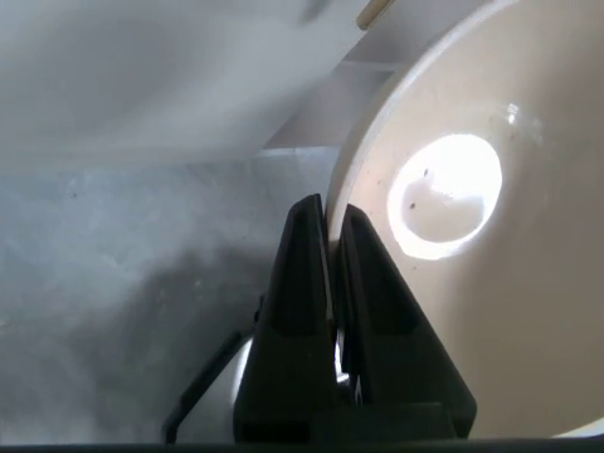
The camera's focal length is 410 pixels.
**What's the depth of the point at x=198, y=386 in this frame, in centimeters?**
53.5 cm

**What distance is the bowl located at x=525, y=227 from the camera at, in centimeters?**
17.3 cm

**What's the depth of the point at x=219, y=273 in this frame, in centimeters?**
75.0 cm

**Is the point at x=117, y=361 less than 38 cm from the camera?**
No

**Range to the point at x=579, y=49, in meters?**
0.135 m

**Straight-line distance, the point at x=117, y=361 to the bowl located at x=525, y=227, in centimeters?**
68.4 cm

